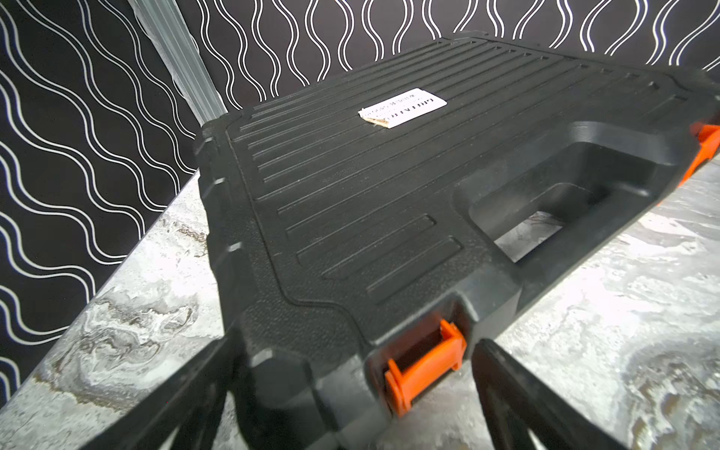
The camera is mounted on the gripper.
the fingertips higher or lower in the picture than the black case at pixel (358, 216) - lower
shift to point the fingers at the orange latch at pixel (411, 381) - 0.8 inches to the right / 0.3 inches down
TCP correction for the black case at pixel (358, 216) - 0.1 inches to the right / 1.1 inches up
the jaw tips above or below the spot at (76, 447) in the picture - above
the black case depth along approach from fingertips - 2.2 inches
